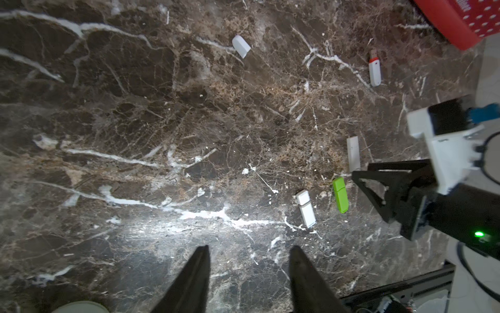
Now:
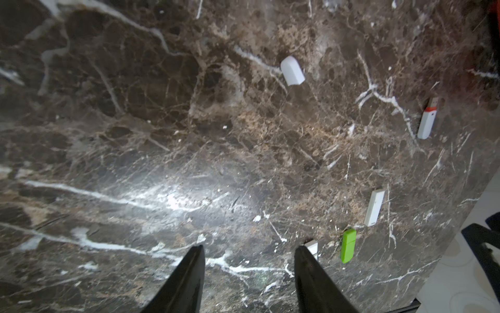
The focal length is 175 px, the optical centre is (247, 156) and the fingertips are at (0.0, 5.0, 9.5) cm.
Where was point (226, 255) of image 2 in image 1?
[226, 208]
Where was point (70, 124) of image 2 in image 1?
[93, 105]
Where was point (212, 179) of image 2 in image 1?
[200, 138]
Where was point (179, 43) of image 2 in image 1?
[158, 41]
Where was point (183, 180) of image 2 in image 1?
[177, 141]
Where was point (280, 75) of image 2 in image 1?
[234, 52]
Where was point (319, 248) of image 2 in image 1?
[312, 199]
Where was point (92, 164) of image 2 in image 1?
[110, 133]
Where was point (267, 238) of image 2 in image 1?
[259, 190]
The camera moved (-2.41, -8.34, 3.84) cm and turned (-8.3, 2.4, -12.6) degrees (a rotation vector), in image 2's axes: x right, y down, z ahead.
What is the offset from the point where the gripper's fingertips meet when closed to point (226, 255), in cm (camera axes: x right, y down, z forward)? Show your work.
Match in image 1: (226, 208)
Lens distortion: small
With the camera's turn undone = (226, 208) rotated by (8.3, -2.4, 12.6) degrees = (211, 175)
Parallax in y = 175 - 255 = -80 px
Pixels from centre = 175 - 156 = 19 px
Depth = (focal length * move down - pixels from centre * move ahead) / parallax = (175 * (-8.34) - 19 * 3.84) / (-80) = (-1459.5 - 72.96) / (-80) = -1532.46 / (-80) = 19.2 cm
Right of the camera ~ -2.3 cm
Down from the camera ~ 10.2 cm
From the fingertips = (right, down, depth) - fingertips = (-2.3, 10.2, 19.2) - (0.0, 5.0, 9.5) = (-2.3, 5.2, 9.7) cm
Between the fingers? no
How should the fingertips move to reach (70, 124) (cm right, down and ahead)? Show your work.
Match in image 1: (93, 105)
Lens distortion: small
With the camera's turn undone = (93, 105) rotated by (8.3, -2.4, 12.6) degrees = (87, 36)
Parallax in y = 36 - 124 = -88 px
Pixels from centre = 36 - 156 = -120 px
Depth = (focal length * move down - pixels from centre * move ahead) / parallax = (175 * (-8.34) - (-120) * 3.84) / (-88) = (-1459.5 - (-460.8)) / (-88) = -998.7 / (-88) = 11.3 cm
Right of the camera = (x - centre x) * depth / focal length = (70 - 247) * 11.3 / 175 = -11.4 cm
Down from the camera = (y - centre y) * depth / focal length = (124 - 156) * 11.3 / 175 = -2.1 cm
From the fingertips = (right, down, depth) - fingertips = (-11.4, -2.1, 11.3) - (0.0, 5.0, 9.5) = (-11.4, -7.1, 1.8) cm
Between the fingers? no
